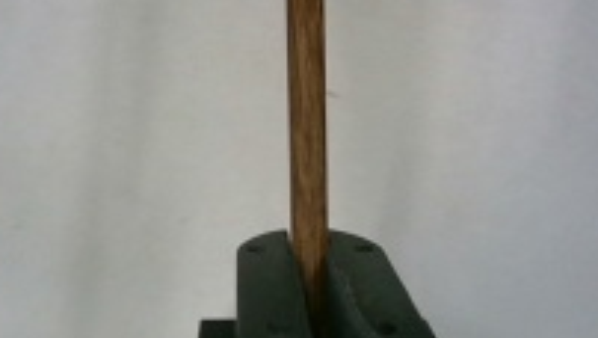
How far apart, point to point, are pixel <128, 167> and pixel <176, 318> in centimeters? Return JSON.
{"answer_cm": 4.9}
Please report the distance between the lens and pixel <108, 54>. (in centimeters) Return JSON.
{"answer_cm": 20.5}
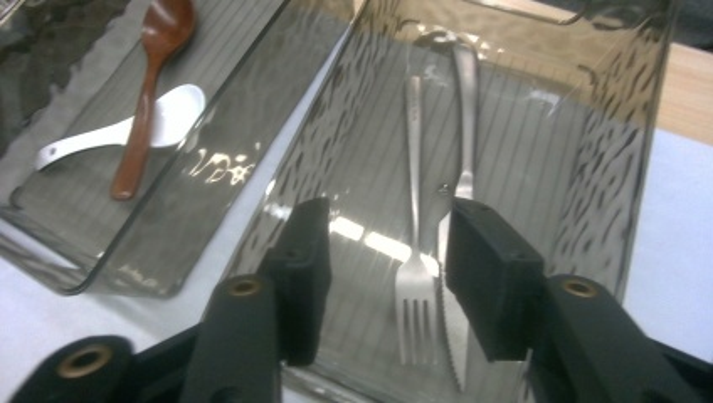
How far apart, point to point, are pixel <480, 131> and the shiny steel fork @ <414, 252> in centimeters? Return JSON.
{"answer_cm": 9.8}
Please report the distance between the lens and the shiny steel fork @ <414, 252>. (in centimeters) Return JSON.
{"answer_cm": 22.9}
